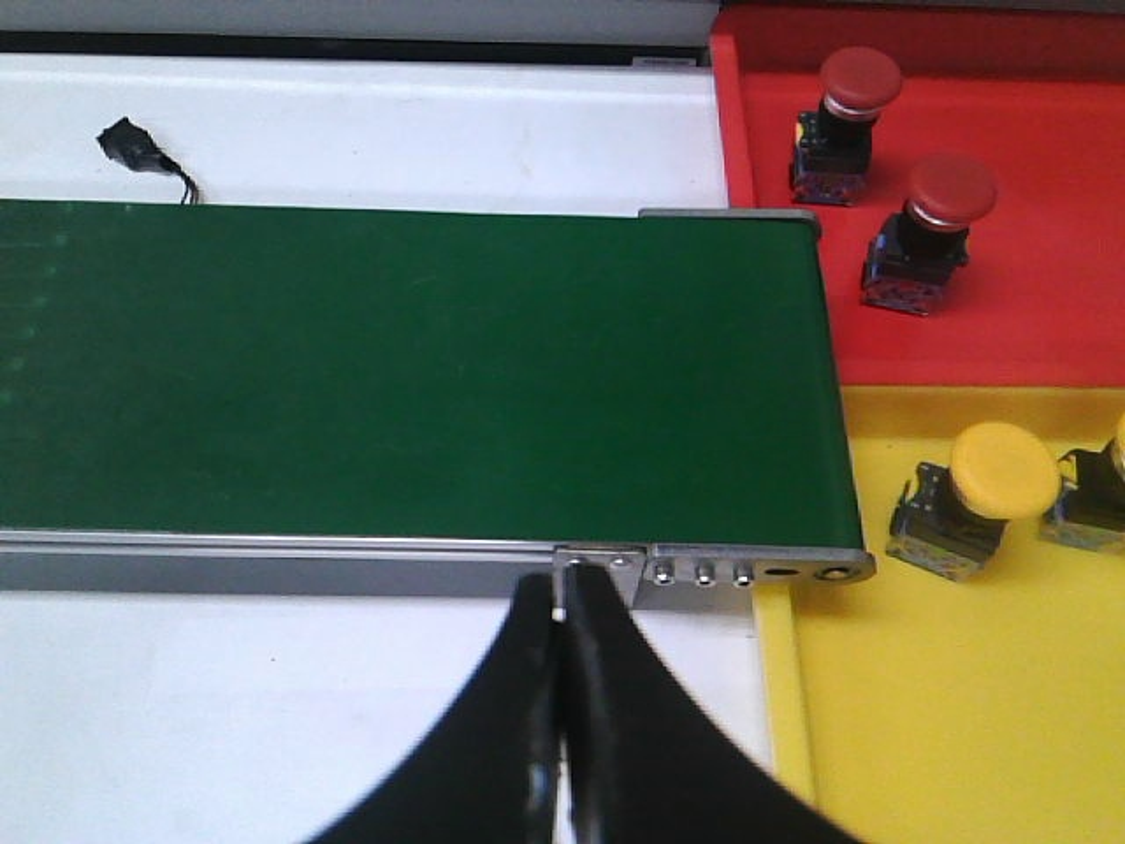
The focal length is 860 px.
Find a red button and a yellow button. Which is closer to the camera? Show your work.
Red button: at (862, 78), depth: about 40.5 cm
Yellow button: at (1006, 475), depth: about 30.6 cm
Comparison: 30.6 < 40.5
Closer to the camera: yellow button
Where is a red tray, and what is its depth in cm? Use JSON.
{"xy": [1013, 88], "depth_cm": 50.2}
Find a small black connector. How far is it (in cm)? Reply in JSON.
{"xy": [127, 145], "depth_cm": 46.6}
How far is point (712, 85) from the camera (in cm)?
50.9
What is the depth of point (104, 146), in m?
0.468
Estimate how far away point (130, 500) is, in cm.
30.9
